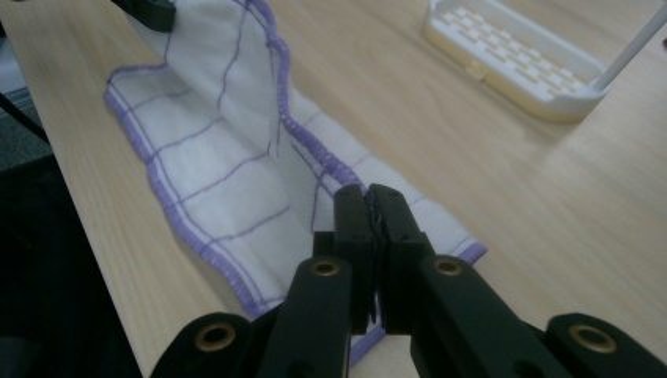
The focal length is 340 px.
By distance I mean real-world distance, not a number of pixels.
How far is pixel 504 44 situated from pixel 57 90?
36.3 centimetres

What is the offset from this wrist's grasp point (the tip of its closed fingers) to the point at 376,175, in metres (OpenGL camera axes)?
(0.020, 0.015, -0.113)

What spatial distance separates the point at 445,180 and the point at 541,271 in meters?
0.077

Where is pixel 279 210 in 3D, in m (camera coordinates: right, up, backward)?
(-0.032, -0.013, -0.207)

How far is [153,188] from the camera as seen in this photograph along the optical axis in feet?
0.700

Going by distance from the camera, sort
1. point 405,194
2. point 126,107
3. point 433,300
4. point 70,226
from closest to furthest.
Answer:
point 433,300 < point 405,194 < point 126,107 < point 70,226

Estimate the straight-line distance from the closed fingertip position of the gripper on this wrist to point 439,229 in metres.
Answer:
0.102

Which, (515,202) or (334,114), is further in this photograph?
(334,114)

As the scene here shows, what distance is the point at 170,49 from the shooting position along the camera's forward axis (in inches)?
8.68

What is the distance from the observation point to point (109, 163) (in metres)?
0.222

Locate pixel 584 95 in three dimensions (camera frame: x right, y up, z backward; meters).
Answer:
(0.180, 0.067, -0.242)

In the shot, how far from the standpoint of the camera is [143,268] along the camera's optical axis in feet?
0.607

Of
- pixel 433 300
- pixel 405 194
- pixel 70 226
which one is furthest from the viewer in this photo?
pixel 70 226

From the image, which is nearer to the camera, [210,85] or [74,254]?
[210,85]

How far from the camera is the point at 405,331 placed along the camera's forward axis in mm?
77

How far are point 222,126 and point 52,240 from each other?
0.564 feet

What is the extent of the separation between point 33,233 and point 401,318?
1.047 ft

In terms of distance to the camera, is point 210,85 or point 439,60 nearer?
point 210,85

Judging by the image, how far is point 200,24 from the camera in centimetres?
20.2

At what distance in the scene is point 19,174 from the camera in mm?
337

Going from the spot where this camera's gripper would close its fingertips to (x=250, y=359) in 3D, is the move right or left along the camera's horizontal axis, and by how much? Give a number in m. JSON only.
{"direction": "left", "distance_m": 0.022}

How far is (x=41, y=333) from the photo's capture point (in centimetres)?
22.9

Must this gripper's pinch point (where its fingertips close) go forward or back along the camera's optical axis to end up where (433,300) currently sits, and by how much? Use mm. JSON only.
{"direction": "back", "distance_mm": 50}

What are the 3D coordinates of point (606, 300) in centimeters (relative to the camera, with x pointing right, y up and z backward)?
(15.1, -6.1, -18.7)

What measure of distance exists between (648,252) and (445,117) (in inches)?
5.90

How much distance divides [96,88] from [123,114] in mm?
41

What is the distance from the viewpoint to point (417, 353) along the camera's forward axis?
7.1 centimetres
